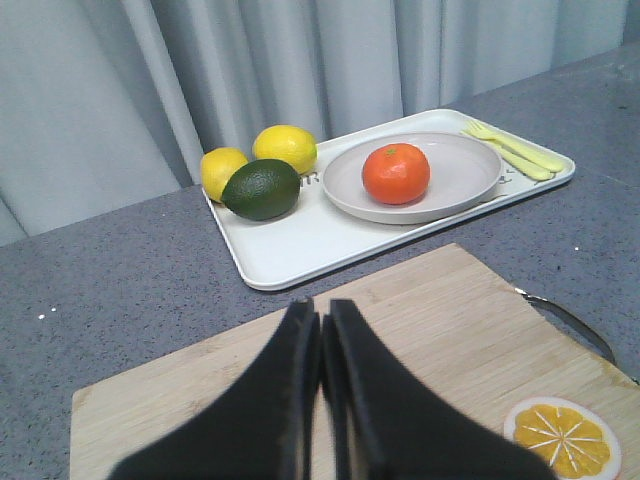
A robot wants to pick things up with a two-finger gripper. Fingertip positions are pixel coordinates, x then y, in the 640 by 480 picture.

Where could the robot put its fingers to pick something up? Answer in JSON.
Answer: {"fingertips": [[355, 180], [436, 176]]}

